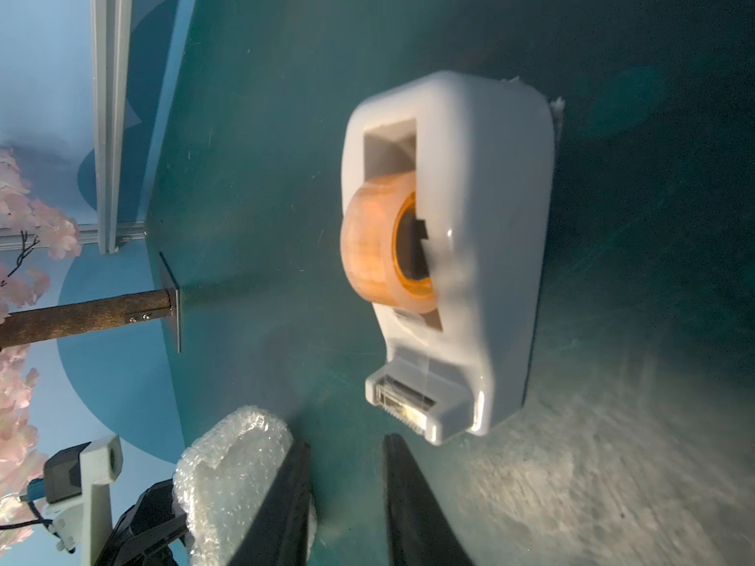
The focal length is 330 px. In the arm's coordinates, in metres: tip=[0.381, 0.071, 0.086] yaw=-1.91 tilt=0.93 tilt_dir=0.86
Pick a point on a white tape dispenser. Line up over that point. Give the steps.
White tape dispenser: at (447, 150)
Where the gripper would land: (415, 425)
Error right in the image ≈ 0.014 m
Error up in the image ≈ 0.083 m
Image right, in the arm's axes = (cos(yaw), sin(yaw)) = (cos(-1.91), sin(-1.91)) = (-0.333, -0.943)
Image up, in the arm's axes = (-sin(yaw), cos(yaw)) = (0.943, -0.333)
Move = error right * image right + error up * image up = 0.014 * (-0.333, -0.943) + 0.083 * (0.943, -0.333) = (0.074, -0.041) m
New position = tip + move = (0.381, 0.071) + (0.074, -0.041) = (0.455, 0.030) m
Distance to move = sqrt(0.074^2 + (-0.041)^2) = 0.085 m
Already lined up (within 0.02 m)? 0.085 >= 0.02, so no
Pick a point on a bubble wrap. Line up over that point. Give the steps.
Bubble wrap: at (227, 468)
Where the gripper would land: (415, 425)
Error right in the image ≈ -0.163 m
Error up in the image ≈ -0.108 m
Image right, in the arm's axes = (cos(yaw), sin(yaw)) = (cos(-1.91), sin(-1.91)) = (-0.333, -0.943)
Image up, in the arm's axes = (-sin(yaw), cos(yaw)) = (0.943, -0.333)
Move = error right * image right + error up * image up = -0.163 * (-0.333, -0.943) + (-0.108) * (0.943, -0.333) = (-0.048, 0.190) m
New position = tip + move = (0.381, 0.071) + (-0.048, 0.190) = (0.333, 0.261) m
Distance to move = sqrt((-0.048)^2 + 0.190^2) = 0.196 m
Already lined up (within 0.02 m)? 0.196 >= 0.02, so no
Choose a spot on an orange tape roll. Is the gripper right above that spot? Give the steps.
Orange tape roll: at (383, 229)
Where the gripper would land: (415, 425)
Error right in the image ≈ -0.003 m
Error up in the image ≈ 0.065 m
Image right, in the arm's axes = (cos(yaw), sin(yaw)) = (cos(-1.91), sin(-1.91)) = (-0.333, -0.943)
Image up, in the arm's axes = (-sin(yaw), cos(yaw)) = (0.943, -0.333)
Move = error right * image right + error up * image up = -0.003 * (-0.333, -0.943) + 0.065 * (0.943, -0.333) = (0.062, -0.019) m
New position = tip + move = (0.381, 0.071) + (0.062, -0.019) = (0.443, 0.052) m
Distance to move = sqrt(0.062^2 + (-0.019)^2) = 0.065 m
Lined up (within 0.02 m)? 0.065 >= 0.02, so no
